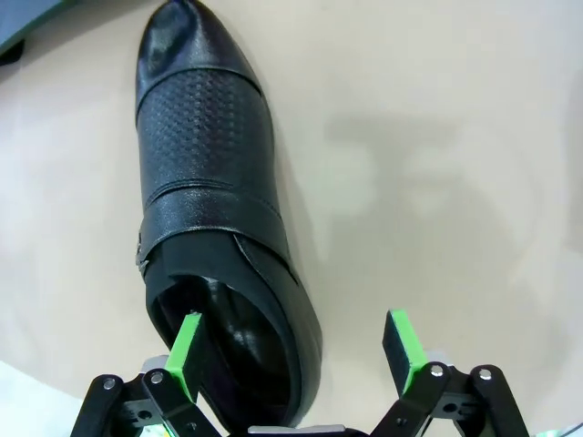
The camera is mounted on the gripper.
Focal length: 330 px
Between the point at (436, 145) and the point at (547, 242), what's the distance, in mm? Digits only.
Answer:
112
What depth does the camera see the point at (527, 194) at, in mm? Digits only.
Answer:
184
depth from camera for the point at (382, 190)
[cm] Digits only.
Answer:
20.3
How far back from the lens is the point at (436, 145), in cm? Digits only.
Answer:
19.0
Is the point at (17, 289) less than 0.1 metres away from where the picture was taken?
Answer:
no
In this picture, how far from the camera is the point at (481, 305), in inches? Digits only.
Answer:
8.1
